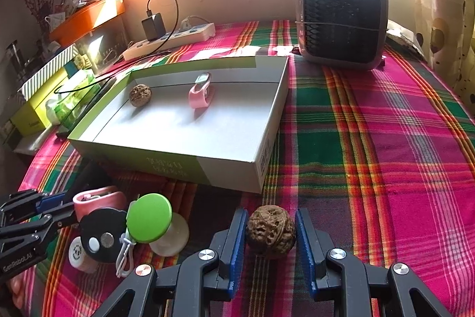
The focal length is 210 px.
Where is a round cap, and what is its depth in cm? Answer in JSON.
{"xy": [149, 217], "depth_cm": 10.9}
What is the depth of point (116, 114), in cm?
24.0
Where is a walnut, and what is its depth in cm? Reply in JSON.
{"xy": [270, 233], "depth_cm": 10.1}
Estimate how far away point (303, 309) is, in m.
0.097
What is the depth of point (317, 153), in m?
0.167
